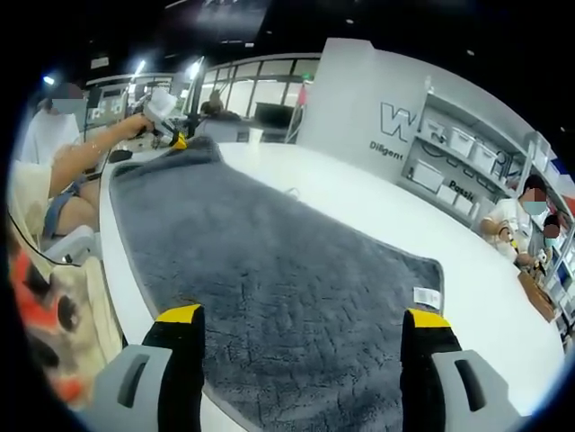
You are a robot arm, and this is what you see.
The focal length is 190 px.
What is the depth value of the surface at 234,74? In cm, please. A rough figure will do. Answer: 370 cm
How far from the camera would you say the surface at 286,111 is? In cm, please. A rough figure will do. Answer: 288 cm
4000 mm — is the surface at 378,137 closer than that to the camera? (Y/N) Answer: Y
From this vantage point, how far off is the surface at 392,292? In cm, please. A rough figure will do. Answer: 22 cm
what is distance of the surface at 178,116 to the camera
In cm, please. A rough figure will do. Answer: 50 cm
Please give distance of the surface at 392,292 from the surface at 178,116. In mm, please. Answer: 783 mm
